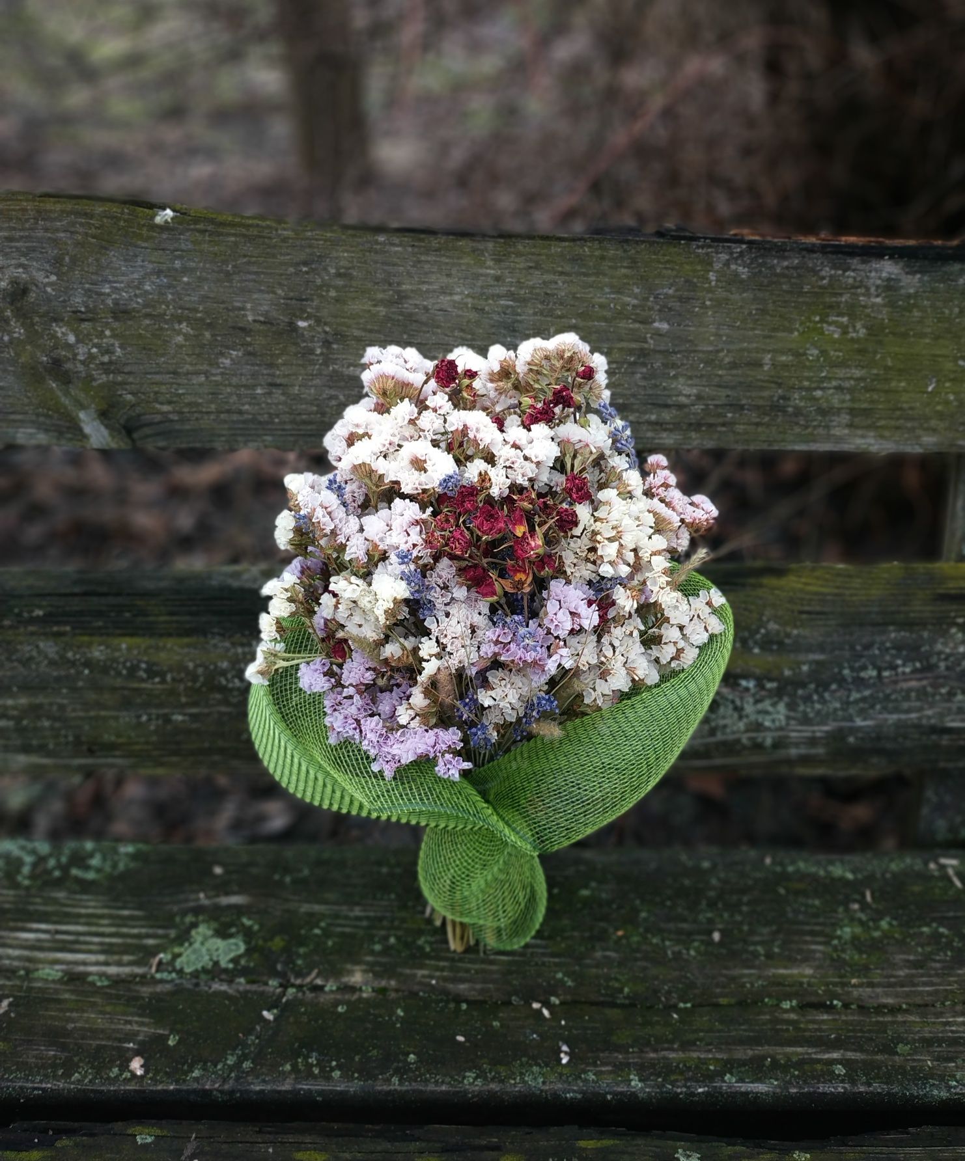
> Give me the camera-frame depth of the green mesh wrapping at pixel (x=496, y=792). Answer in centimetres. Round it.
Somewhere near 71 cm.
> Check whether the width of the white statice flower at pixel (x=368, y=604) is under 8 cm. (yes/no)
Yes.
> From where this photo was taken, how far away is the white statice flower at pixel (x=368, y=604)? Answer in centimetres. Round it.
62 cm.
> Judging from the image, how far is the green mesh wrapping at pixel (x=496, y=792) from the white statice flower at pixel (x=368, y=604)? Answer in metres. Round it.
About 0.14 m apart.
